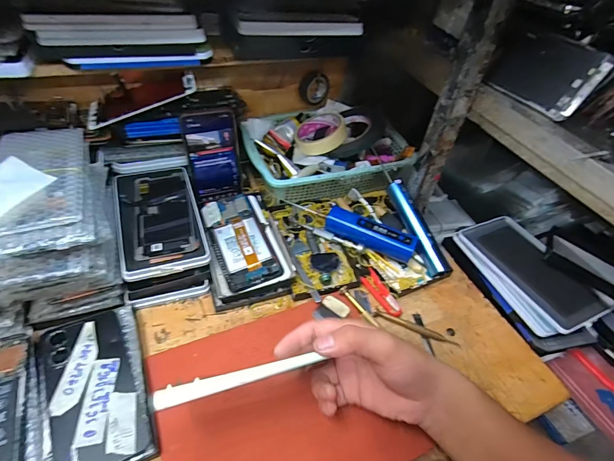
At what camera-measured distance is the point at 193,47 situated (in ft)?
1.452

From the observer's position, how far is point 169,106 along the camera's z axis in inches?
19.62

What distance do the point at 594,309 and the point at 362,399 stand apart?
316mm

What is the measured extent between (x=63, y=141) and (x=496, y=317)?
57.8cm

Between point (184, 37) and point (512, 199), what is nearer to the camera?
point (184, 37)

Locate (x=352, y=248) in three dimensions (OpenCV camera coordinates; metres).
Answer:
(0.065, 0.026, 0.519)

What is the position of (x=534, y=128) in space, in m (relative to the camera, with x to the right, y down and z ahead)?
(0.239, -0.107, 0.380)

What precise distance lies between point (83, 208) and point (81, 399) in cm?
18.3

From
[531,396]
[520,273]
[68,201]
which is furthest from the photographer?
[520,273]

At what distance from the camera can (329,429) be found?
0.356m

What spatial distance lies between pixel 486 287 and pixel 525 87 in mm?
253

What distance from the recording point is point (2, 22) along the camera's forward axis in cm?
38.5

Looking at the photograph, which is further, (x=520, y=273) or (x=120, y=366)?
(x=520, y=273)

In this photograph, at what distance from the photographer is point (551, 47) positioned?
38.3cm

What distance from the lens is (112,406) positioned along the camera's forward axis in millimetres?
341

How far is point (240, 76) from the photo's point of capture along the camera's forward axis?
0.561 meters

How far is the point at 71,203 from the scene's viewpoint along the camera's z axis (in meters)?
0.358

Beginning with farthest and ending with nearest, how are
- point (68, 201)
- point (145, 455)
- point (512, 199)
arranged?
1. point (512, 199)
2. point (68, 201)
3. point (145, 455)

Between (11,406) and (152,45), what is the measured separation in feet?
1.310

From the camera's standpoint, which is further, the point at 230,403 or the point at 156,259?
the point at 156,259

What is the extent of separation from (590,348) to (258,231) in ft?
1.518

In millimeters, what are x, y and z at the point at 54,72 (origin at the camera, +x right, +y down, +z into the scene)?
(-297, -185, 425)

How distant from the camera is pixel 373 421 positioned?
368mm
